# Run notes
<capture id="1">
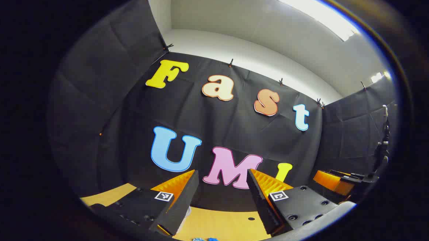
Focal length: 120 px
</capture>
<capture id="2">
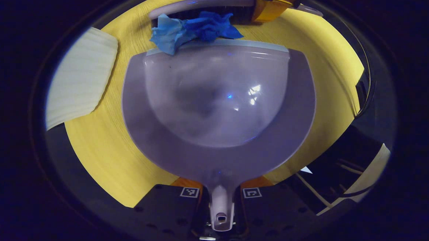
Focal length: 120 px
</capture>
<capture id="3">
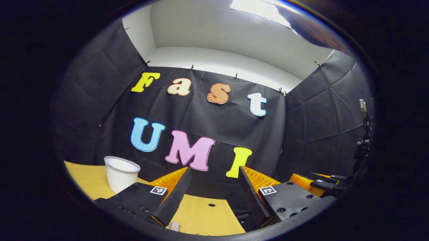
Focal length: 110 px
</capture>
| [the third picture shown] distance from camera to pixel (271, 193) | 5.3 cm |
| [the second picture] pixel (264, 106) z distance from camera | 15.4 cm |
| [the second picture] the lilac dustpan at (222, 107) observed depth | 15.7 cm |
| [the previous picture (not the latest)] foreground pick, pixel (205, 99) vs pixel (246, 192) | Pixel (246, 192) |
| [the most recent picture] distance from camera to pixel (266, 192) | 5.6 cm |
